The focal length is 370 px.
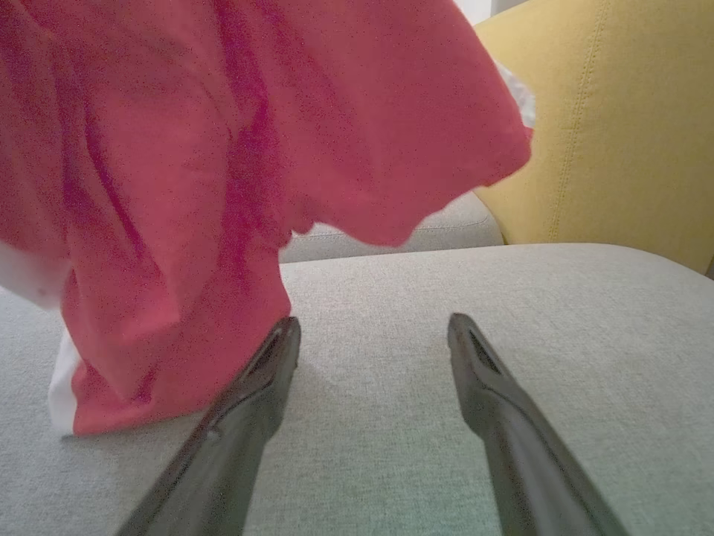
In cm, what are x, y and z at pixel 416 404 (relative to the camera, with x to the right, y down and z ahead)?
(3.5, 8.0, 20.9)

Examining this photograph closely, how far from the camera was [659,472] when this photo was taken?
0.164m

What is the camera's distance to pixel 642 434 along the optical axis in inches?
7.19

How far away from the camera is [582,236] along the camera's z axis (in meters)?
0.541

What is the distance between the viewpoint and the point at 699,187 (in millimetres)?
497

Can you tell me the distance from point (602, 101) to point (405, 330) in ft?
1.401

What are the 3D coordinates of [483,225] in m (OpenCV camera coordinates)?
(0.219, -0.072, 0.634)

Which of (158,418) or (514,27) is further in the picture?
(514,27)

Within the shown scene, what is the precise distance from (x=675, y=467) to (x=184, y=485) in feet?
0.737

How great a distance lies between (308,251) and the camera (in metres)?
0.607

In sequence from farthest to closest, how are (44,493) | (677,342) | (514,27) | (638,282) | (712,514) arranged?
(514,27), (638,282), (677,342), (44,493), (712,514)

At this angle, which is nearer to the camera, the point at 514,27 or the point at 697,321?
the point at 697,321

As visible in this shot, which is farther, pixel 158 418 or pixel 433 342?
pixel 433 342

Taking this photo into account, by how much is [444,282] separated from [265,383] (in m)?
0.282

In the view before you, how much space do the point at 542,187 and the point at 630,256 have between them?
0.623 ft

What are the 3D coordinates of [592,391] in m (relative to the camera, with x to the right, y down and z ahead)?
(0.143, 0.075, 0.211)

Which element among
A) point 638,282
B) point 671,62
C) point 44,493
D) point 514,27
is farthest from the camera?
point 514,27

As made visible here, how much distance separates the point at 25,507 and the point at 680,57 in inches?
28.38

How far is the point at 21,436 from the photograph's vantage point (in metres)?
0.208

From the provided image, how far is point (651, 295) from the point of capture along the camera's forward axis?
309 mm

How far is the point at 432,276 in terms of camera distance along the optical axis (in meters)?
0.359

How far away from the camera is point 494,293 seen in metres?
0.319
